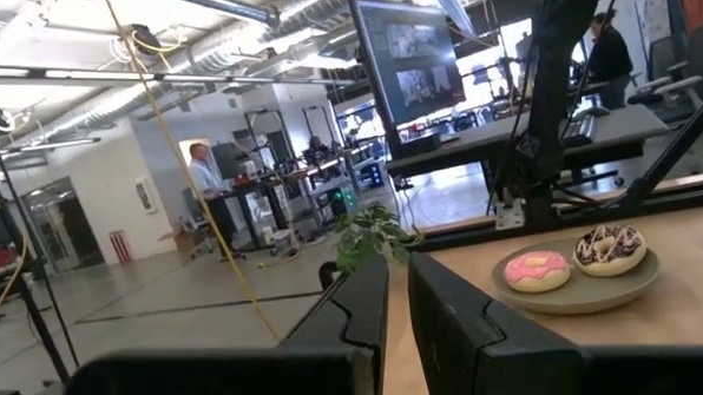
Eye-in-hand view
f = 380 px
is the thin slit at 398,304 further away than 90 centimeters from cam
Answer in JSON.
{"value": false}
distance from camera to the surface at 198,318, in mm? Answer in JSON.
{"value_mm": 3145}
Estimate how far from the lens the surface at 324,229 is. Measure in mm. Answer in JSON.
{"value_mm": 4934}
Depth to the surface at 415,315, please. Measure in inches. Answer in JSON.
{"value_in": 3.7}
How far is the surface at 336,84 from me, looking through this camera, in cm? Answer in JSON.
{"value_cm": 533.9}
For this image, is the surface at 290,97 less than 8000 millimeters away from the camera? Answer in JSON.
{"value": true}
